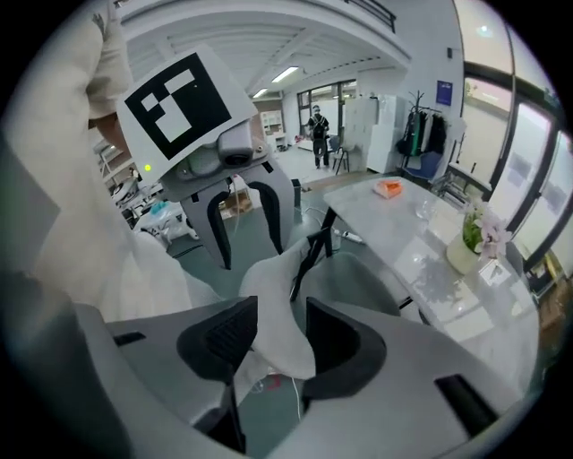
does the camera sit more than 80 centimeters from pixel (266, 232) Yep
